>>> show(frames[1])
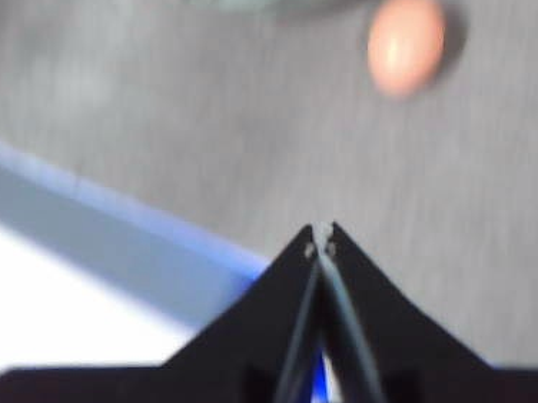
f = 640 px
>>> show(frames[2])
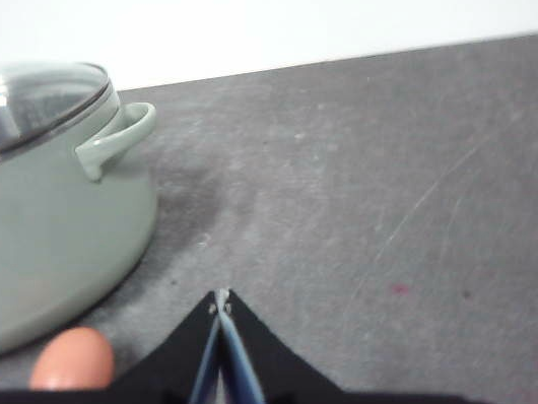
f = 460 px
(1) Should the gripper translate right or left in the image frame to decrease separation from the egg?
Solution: left
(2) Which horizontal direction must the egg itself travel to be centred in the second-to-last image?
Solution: left
